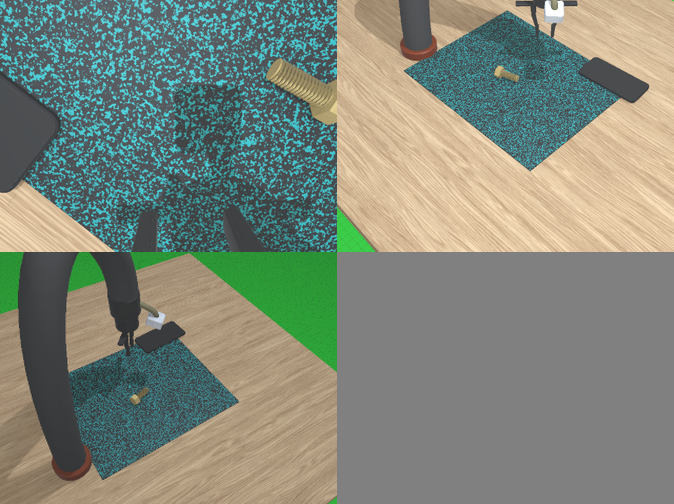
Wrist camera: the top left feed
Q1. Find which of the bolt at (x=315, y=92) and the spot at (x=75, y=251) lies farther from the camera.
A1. the spot at (x=75, y=251)

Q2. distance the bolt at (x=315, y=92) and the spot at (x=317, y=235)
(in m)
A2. around 0.123 m

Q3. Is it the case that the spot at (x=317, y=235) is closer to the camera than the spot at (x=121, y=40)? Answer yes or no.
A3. no

